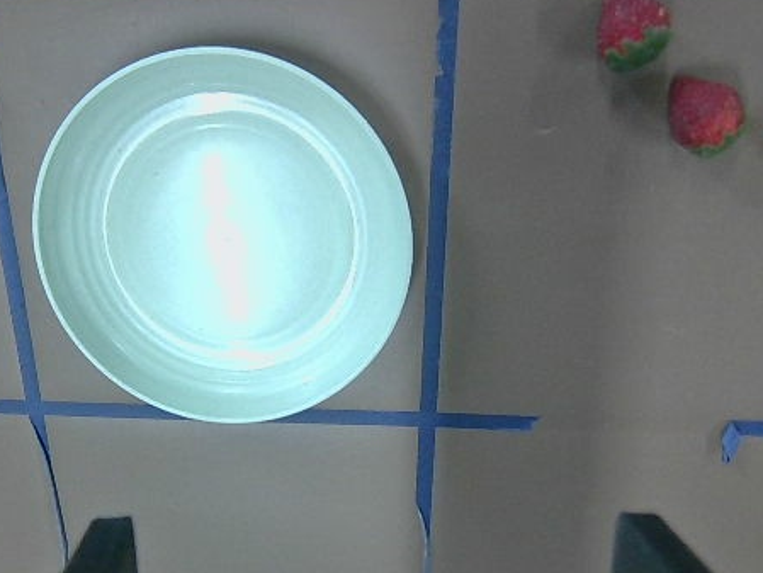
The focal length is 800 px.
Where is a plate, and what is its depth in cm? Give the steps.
Pixel: (225, 226)
Endpoints: (34, 235), (410, 235)
Size in the image = 410 - 34 = 376 px
Physical size ≈ 19.4 cm
Depth = focal length × physical size / size in the image = 800 × 19.4 / 376 = 41.3 cm
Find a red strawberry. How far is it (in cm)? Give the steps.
Pixel: (636, 22)
Endpoints: (599, 29), (670, 29)
Size in the image = 670 - 599 = 71 px
Physical size ≈ 3.0 cm
Depth = focal length × physical size / size in the image = 800 × 3.0 / 71 = 33.8 cm
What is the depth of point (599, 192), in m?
0.404
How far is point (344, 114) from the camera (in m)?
0.379
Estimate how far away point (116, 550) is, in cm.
13.1
